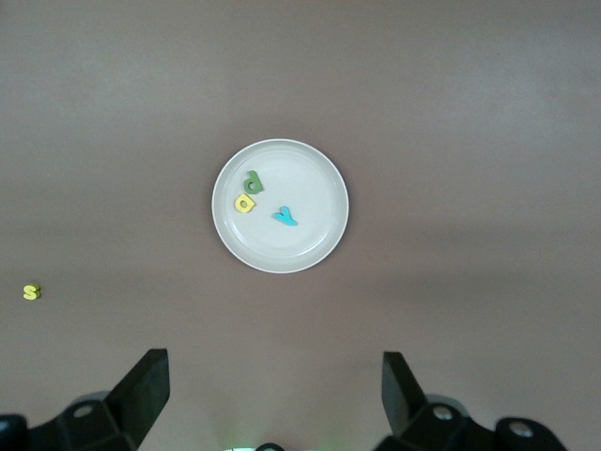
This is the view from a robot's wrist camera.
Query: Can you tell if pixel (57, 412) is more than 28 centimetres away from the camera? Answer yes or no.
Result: Yes
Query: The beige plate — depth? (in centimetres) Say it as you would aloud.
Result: Fifty-six centimetres
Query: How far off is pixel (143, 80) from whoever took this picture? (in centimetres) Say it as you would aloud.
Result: Fifty-one centimetres
